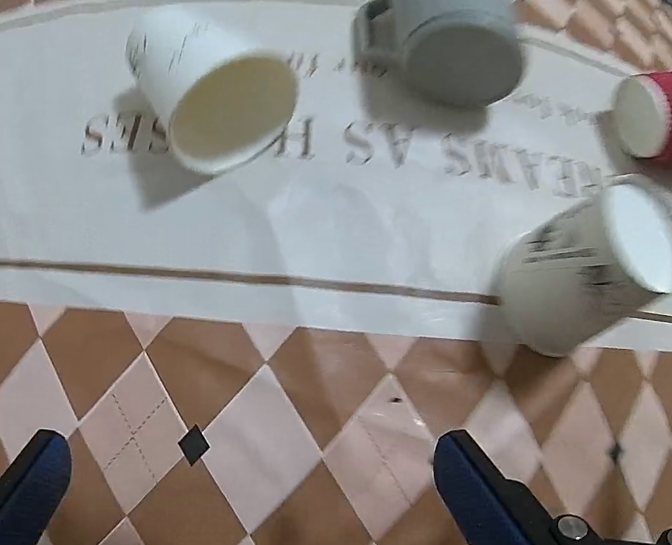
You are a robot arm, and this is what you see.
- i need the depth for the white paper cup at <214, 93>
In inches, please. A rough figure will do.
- 8 inches.
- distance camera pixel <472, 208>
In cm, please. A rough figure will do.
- 24 centimetres.
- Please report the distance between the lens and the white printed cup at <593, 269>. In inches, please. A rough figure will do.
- 6 inches.
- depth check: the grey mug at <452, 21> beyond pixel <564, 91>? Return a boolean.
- False
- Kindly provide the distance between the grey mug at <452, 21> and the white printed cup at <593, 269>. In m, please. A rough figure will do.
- 0.14 metres.
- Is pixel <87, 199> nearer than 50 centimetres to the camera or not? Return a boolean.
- True
